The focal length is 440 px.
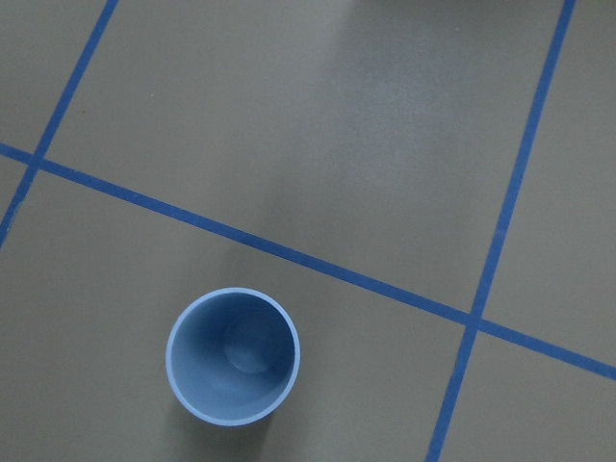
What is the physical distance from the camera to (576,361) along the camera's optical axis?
36.3 cm

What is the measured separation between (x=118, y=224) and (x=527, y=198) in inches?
13.89

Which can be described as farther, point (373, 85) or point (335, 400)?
point (373, 85)

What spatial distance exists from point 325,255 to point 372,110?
0.136m

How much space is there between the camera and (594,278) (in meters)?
0.372

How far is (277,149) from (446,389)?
245mm

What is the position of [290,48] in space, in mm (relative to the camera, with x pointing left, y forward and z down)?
(16, 404, -165)

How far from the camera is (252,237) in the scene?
1.243ft

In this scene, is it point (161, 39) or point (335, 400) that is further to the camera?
point (161, 39)

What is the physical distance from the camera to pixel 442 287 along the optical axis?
0.372m

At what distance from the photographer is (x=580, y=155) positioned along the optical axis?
15.24 inches

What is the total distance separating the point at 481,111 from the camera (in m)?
0.394

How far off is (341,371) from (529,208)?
8.35 inches

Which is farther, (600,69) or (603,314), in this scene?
(600,69)

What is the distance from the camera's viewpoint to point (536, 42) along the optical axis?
403 millimetres

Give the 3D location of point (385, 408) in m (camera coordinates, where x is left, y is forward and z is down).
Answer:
(-0.062, 0.359, 0.145)

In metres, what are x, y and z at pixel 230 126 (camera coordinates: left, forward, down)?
(0.069, 0.394, -0.091)

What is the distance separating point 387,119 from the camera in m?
0.393

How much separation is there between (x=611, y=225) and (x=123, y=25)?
0.469 meters

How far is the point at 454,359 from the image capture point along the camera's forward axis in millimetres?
364

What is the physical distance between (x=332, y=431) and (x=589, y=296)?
24.1 centimetres
